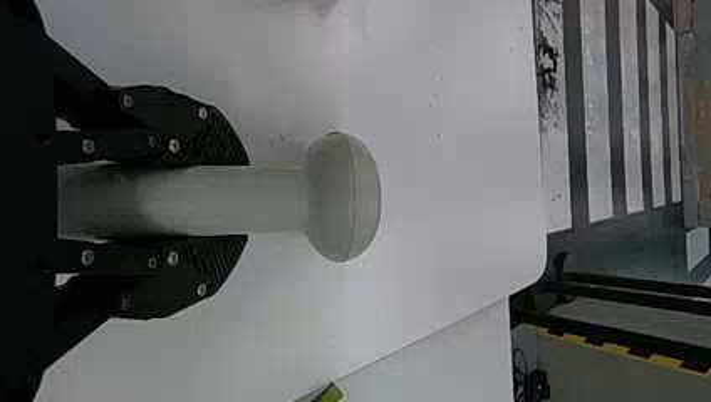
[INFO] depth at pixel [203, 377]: 8.1 in.
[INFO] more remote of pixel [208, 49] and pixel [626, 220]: Pixel [626, 220].
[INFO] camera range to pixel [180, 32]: 7.9 in.
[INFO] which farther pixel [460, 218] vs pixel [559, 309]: Pixel [559, 309].
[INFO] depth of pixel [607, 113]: 117.6 in.
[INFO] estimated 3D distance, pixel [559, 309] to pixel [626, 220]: 66.3 in.
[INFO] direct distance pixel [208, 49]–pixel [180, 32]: 0.6 in.
